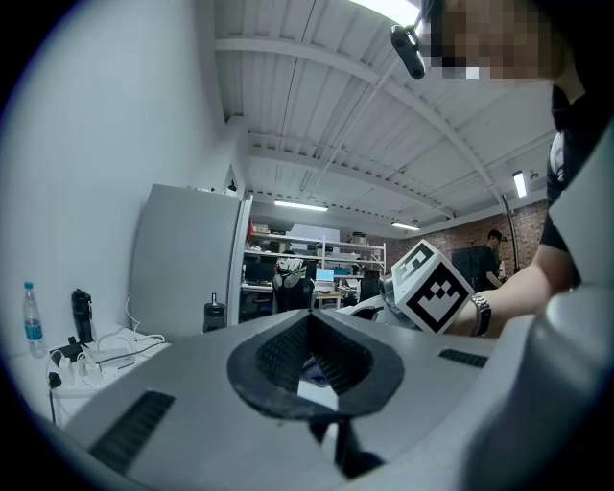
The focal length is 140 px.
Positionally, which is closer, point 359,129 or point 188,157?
point 188,157

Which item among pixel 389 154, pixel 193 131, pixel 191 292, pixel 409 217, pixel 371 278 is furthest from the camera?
pixel 409 217

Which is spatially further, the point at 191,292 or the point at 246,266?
the point at 246,266

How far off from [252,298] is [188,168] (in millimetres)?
2602

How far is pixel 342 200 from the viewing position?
3.61 m

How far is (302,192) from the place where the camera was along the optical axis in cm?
333.9

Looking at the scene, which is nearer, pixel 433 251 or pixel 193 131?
pixel 433 251

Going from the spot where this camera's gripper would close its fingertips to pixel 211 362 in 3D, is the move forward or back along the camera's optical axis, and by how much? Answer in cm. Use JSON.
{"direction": "back", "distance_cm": 6.3}

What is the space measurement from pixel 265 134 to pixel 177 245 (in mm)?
1906

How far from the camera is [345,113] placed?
4.466ft

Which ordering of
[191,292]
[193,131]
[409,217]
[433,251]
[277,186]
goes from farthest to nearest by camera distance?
[409,217]
[277,186]
[193,131]
[191,292]
[433,251]

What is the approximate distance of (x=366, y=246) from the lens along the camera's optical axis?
3777mm

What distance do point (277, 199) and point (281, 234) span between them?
3.026 feet

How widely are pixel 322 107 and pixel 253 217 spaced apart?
3.07 m

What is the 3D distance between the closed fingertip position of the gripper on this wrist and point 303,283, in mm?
1495

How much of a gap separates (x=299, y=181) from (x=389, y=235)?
359.4cm

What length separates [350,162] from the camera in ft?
7.28

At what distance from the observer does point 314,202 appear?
3.80 meters

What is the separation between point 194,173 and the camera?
39.40 inches

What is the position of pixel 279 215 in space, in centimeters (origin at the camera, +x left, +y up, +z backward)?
(75.2, 67.4, -378.0)

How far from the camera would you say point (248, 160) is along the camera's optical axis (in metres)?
2.06

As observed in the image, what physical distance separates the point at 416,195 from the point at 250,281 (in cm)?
407.3

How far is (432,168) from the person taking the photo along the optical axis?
1912mm

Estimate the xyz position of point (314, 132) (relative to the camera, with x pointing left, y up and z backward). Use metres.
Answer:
(-0.086, 1.464, -1.698)

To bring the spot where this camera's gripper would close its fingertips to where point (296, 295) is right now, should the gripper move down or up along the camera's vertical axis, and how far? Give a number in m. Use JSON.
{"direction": "down", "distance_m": 0.567}

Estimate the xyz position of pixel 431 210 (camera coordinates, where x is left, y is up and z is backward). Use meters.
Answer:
(-3.479, 0.847, -3.316)

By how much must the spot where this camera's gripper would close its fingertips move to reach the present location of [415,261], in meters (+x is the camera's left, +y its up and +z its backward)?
(-0.116, 0.029, -0.033)
